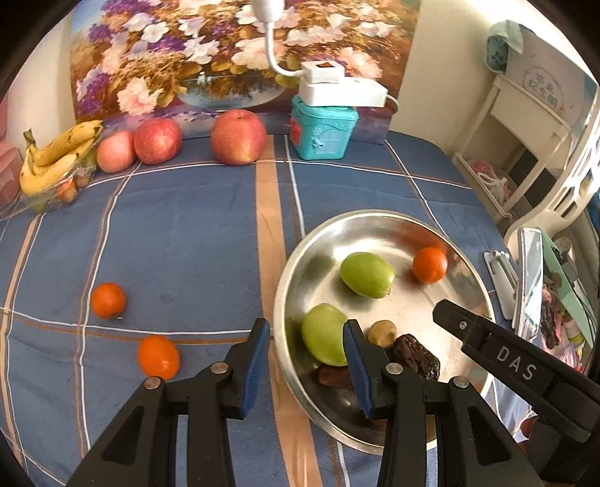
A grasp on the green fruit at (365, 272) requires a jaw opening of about 49mm.
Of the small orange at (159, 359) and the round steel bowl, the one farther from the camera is the round steel bowl.
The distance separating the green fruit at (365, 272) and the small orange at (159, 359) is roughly 179mm.
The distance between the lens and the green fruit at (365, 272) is 192mm.
